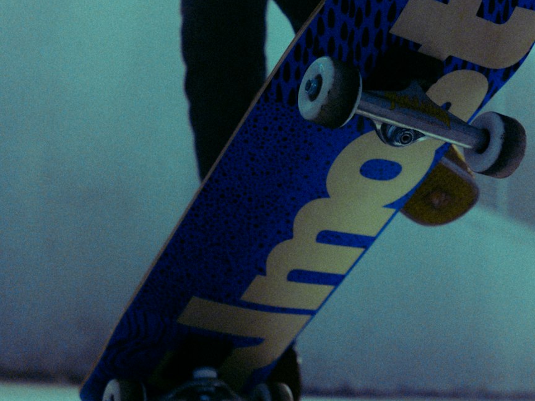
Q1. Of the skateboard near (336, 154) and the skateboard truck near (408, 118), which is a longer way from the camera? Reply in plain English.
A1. The farther one is the skateboard.

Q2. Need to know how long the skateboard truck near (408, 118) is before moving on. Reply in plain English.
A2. 8.4 inches end to end.

